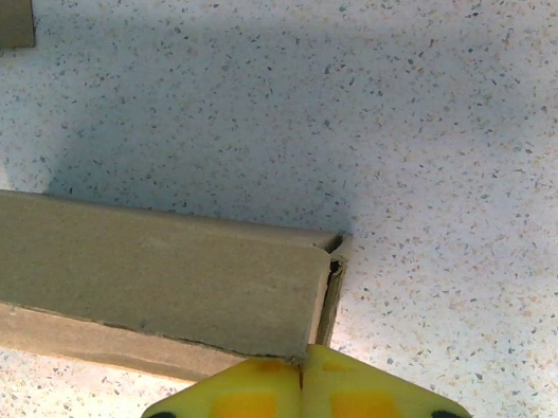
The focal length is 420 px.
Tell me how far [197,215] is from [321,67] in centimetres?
11.7

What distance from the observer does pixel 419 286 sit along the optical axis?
0.235 meters

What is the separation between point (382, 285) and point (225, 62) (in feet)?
0.539

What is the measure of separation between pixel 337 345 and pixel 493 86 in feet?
0.570

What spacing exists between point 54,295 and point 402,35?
0.718 ft

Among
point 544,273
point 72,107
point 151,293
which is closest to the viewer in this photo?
point 151,293

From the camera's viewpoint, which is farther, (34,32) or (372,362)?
(34,32)

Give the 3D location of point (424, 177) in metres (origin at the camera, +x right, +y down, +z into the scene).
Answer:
(0.083, -0.018, 0.234)

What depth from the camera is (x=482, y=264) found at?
228 millimetres

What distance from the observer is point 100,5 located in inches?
10.70

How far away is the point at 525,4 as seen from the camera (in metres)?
0.223

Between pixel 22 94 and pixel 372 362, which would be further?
pixel 22 94

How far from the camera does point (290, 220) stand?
0.817 ft

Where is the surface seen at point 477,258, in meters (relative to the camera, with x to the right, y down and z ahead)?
(0.112, 0.028, 0.229)

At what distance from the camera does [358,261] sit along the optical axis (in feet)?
0.792

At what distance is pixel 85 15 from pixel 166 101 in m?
0.081

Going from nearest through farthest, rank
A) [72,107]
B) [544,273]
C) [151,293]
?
1. [151,293]
2. [544,273]
3. [72,107]

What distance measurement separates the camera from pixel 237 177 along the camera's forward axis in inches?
10.04

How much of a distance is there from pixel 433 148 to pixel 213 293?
0.175m

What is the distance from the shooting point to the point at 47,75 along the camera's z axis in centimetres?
27.9

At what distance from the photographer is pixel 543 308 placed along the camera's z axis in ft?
0.729

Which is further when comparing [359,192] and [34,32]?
[34,32]

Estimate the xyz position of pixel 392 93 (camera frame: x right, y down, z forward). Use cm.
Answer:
(6.6, -6.7, 23.7)
